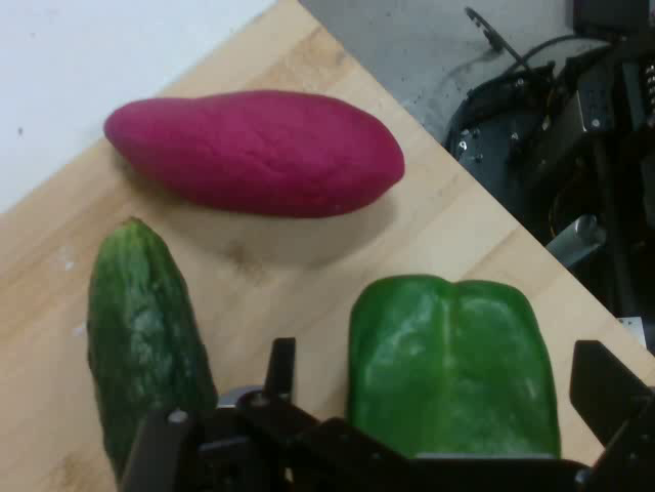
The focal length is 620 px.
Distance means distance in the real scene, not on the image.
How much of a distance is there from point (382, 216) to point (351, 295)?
0.119 ft

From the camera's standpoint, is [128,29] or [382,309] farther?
[128,29]

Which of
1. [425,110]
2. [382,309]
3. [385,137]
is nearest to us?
[382,309]

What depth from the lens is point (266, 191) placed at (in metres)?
0.230

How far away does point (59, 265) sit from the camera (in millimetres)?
250

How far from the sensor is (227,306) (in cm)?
24.5

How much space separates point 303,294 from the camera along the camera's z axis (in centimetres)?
24.7

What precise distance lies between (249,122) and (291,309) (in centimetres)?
7.4

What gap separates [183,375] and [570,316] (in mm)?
148

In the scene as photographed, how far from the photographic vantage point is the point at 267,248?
0.829 feet

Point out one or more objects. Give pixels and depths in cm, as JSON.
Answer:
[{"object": "pepper", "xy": [450, 411], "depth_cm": 17.8}]

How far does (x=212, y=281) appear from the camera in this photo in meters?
0.248

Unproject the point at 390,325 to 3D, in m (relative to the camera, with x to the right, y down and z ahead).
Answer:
(0.019, 0.025, 0.192)

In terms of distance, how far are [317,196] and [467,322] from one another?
0.076 m

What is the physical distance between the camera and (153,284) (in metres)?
0.208

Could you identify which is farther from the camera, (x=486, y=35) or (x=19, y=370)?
(x=486, y=35)

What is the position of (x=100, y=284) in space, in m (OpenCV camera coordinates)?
(-0.076, 0.013, 0.209)

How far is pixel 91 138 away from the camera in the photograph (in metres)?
0.266
